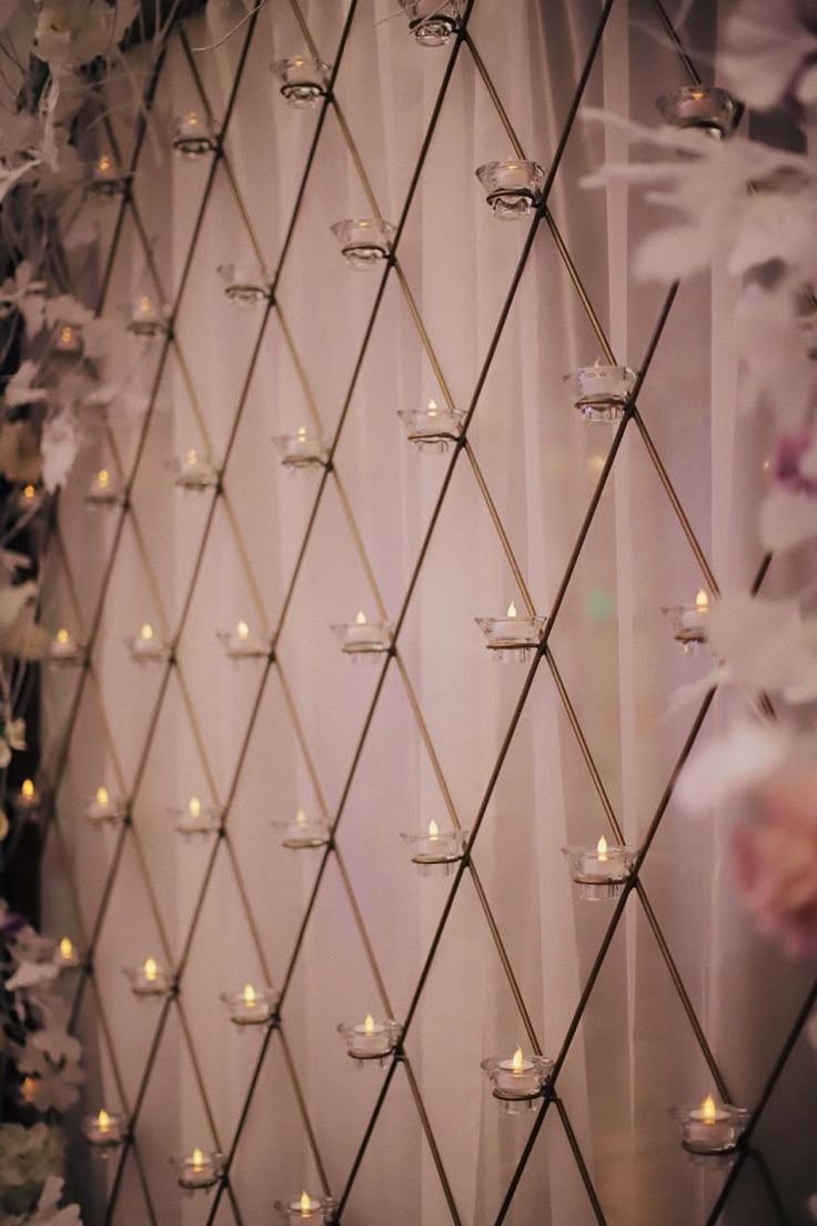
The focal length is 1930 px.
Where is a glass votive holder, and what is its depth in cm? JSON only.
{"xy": [700, 109], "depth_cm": 134.6}
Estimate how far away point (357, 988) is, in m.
1.702
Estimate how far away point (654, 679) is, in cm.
148.5
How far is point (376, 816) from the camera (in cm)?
169.4
